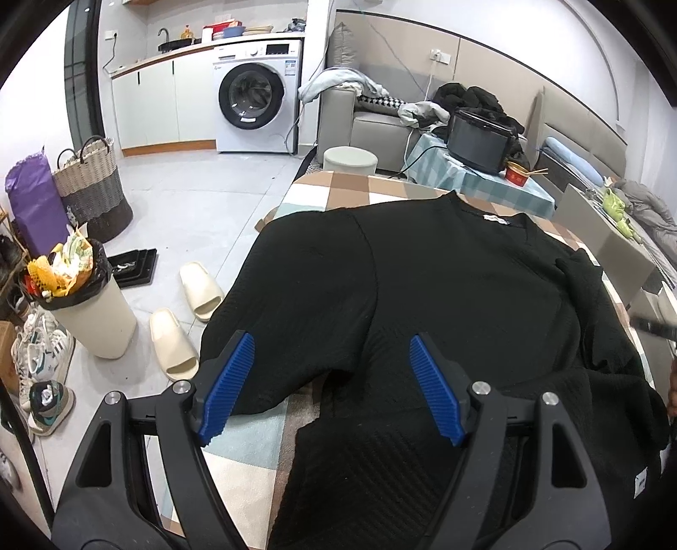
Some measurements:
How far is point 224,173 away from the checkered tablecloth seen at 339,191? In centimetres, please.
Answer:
Looks like 148.0 centimetres.
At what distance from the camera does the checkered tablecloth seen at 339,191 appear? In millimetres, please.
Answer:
About 450 millimetres from the camera.
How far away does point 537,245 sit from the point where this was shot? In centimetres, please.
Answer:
Close to 36.9 centimetres.
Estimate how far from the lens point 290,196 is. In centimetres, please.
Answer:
About 42.4 centimetres from the camera.
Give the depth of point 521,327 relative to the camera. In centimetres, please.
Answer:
It's 24.2 centimetres away.
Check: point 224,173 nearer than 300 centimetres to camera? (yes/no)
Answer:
Yes
